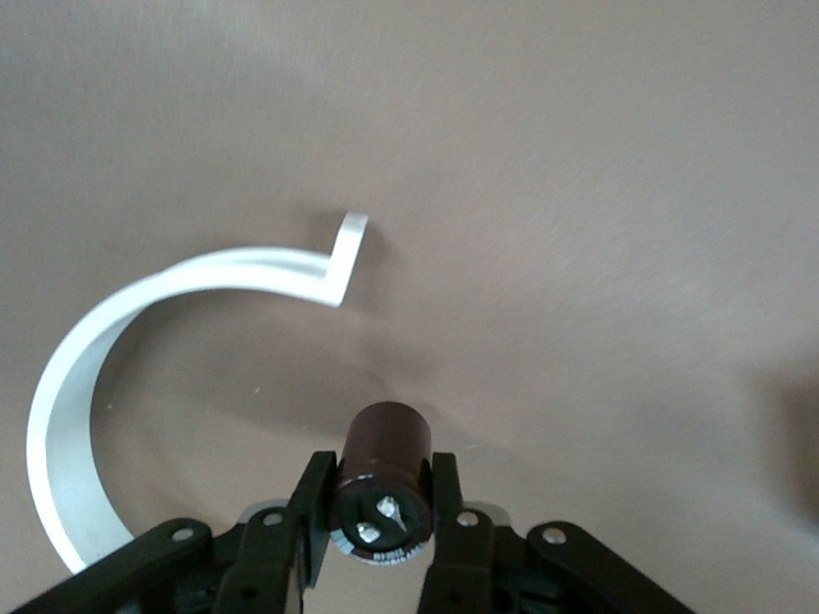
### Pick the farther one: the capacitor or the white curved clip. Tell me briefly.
The white curved clip.

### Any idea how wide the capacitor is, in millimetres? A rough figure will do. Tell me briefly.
Close to 26 mm.

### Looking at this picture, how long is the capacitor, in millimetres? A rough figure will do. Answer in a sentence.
My estimate is 50 mm.

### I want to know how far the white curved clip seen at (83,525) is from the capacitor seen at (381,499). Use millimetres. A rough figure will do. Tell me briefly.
Just about 131 mm.

